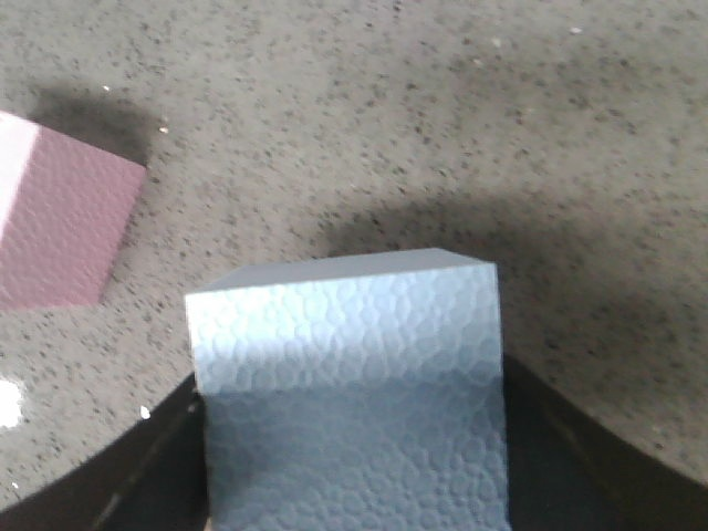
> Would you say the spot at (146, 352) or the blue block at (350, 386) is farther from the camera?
spot at (146, 352)
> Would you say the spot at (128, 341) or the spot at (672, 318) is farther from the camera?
spot at (128, 341)
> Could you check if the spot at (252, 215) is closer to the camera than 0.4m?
yes
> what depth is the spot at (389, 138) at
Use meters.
0.207
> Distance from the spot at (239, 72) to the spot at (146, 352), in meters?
0.118
